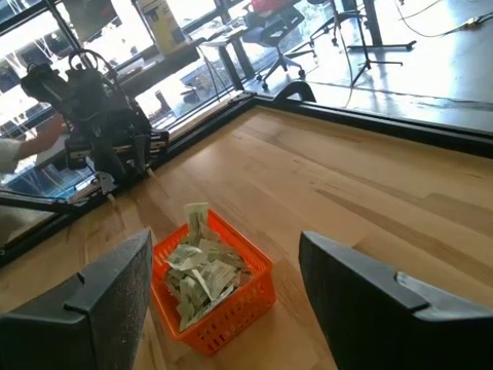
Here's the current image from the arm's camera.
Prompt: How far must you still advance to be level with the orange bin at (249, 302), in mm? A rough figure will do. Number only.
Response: 158

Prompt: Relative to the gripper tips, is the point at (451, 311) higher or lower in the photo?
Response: lower

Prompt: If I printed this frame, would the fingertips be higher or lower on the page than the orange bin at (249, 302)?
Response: higher

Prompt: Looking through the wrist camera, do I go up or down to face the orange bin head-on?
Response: down

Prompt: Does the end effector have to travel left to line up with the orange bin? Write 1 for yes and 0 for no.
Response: 0

